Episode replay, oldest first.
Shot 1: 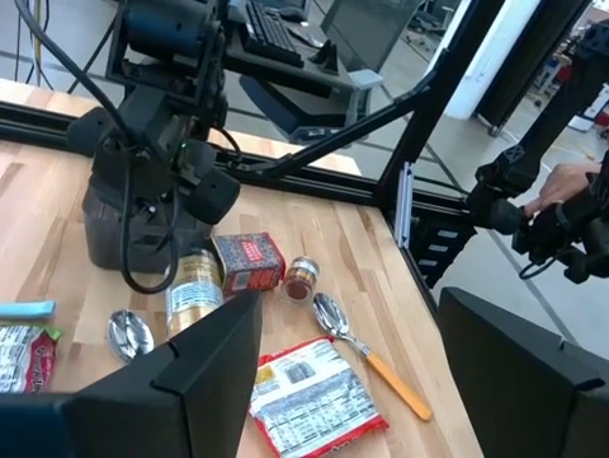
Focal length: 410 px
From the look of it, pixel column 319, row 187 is 29 inches from the camera.
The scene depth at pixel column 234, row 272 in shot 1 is 19 inches.
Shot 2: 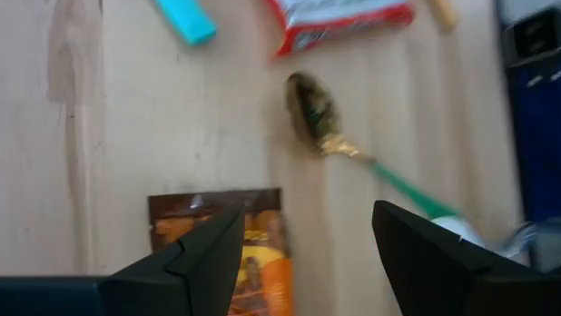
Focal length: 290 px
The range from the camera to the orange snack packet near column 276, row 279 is 7 inches.
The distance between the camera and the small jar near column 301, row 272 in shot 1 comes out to 20 inches.
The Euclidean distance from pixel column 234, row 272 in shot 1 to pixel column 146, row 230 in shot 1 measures 4 inches.
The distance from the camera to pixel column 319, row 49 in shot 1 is 46 inches.
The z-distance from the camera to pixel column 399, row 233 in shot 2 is 3 inches.
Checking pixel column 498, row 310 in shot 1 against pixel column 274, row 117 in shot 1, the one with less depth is pixel column 498, row 310 in shot 1.
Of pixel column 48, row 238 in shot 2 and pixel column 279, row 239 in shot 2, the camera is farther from pixel column 279, row 239 in shot 2.
